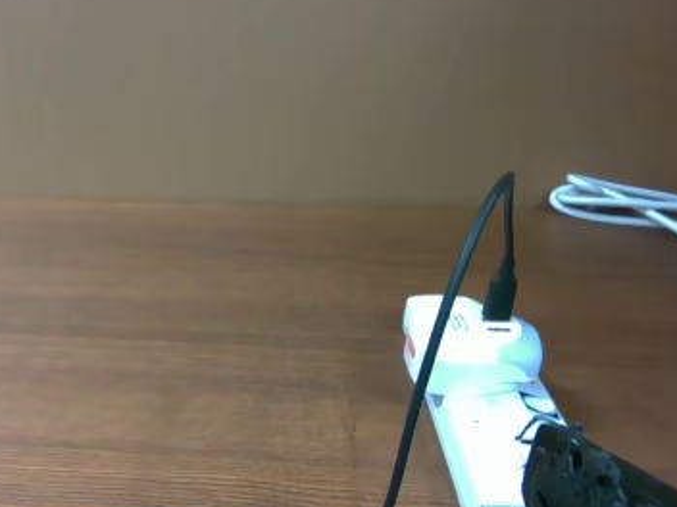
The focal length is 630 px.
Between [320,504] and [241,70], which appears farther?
[241,70]

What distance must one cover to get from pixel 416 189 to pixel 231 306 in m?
0.271

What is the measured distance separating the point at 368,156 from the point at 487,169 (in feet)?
0.399

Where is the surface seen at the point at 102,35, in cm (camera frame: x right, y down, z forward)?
(-21.6, -20.1, 53.8)

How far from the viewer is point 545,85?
2.044ft

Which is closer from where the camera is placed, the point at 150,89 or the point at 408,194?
the point at 150,89

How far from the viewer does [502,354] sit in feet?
1.164

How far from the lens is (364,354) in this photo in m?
0.430

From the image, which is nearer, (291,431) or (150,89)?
(291,431)

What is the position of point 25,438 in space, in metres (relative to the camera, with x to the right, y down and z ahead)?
(-0.172, 0.104, 0.326)

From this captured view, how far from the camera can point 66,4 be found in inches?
20.49

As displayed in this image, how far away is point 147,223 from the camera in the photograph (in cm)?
57.1

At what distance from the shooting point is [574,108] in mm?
639

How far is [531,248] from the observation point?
0.590 m

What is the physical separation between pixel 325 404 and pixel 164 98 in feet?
1.134

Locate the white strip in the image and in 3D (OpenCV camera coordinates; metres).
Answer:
(477,398), at (0.072, 0.077, 0.357)

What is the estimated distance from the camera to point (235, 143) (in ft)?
1.991

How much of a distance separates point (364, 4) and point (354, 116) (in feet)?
0.339
